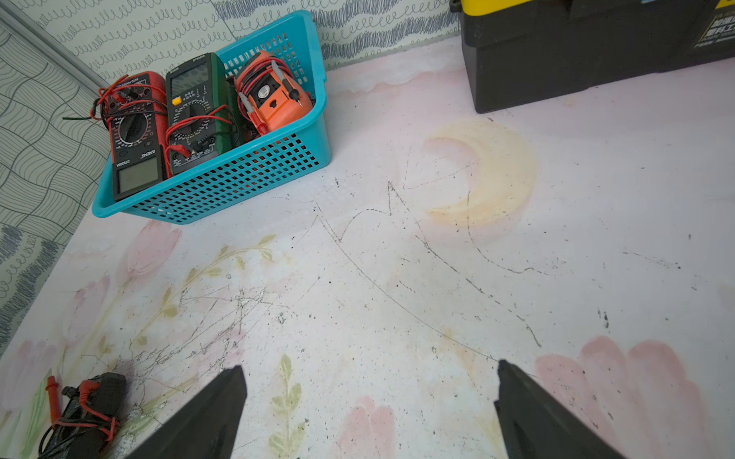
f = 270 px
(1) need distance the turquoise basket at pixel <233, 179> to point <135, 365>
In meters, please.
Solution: 0.265
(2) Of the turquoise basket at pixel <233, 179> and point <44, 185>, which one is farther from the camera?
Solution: point <44, 185>
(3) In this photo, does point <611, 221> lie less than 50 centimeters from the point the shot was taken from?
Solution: yes
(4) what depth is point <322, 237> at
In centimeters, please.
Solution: 35.8
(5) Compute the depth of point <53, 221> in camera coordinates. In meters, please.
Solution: 0.556
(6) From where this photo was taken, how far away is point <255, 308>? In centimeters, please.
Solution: 34.2
